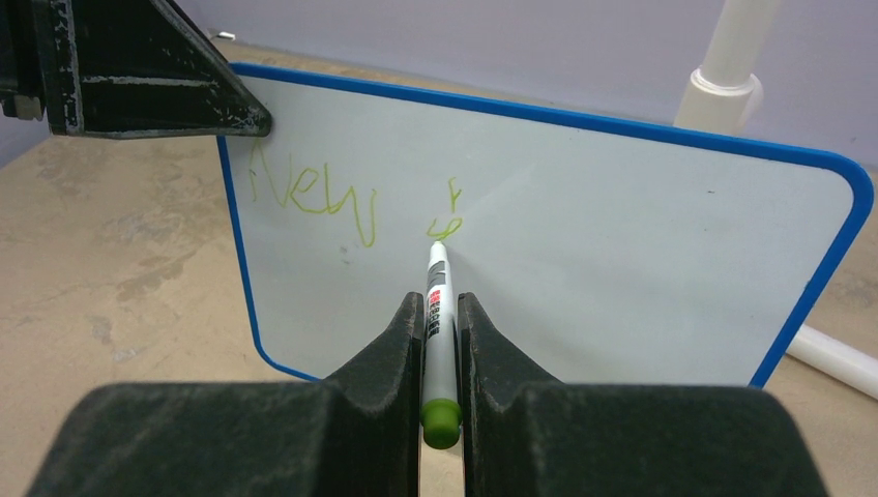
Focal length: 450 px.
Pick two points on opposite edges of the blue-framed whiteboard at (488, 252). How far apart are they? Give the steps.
Real size ≈ 29.2 cm
Edge pixels: (230, 214), (815, 300)
Size in pixels = √((815 − 230)² + (300 − 214)²) = 591 px
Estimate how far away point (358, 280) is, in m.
0.256
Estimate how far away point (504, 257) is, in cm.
21.8
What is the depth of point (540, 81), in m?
0.572
